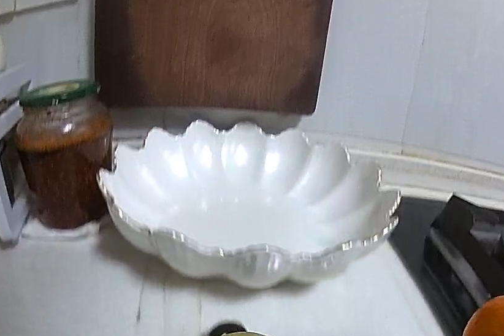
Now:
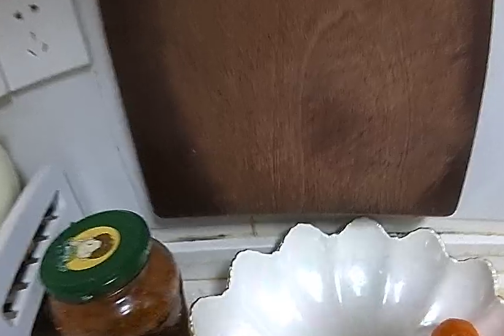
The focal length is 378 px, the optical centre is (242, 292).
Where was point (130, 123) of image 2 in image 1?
[96, 34]
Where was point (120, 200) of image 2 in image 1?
hidden
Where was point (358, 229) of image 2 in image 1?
[242, 129]
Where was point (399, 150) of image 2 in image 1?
[269, 62]
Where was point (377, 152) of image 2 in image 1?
[254, 63]
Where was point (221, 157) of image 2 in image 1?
[150, 62]
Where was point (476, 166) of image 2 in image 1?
[332, 89]
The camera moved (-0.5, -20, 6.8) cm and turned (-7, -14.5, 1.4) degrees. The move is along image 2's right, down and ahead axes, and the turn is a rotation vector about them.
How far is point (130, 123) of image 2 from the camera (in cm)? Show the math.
Same point in image 1: (96, 34)
Lens distortion: too large to triangulate
Estimated depth ≈ 25.4 cm
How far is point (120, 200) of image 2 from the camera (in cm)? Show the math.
Same point in image 1: hidden, so can't triangulate
Estimated depth ≈ 34.6 cm
